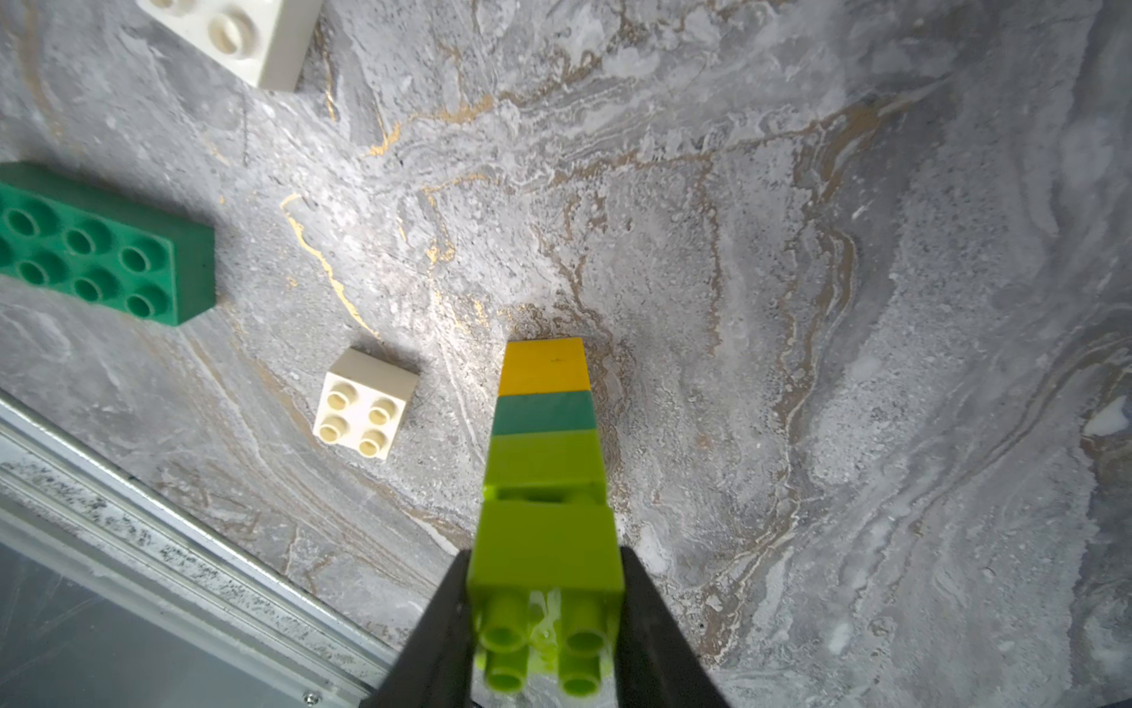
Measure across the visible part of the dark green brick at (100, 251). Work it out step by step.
Actual size ~ 3.5 cm
Edges: (83, 300), (120, 196)
Size in the image = sqrt((120 - 83)**2 + (300 - 196)**2) = 110 px
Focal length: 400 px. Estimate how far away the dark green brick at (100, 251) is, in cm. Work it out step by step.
Depth = focal length * actual size / size in the image = 400 * 3.5 / 110 = 12.7 cm
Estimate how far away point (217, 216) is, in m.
0.14
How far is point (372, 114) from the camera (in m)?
0.13
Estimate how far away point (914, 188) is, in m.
0.14
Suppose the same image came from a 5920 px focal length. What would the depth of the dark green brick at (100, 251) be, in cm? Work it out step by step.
Depth = focal length * actual size / size in the image = 5920 * 3.5 / 110 = 188.4 cm
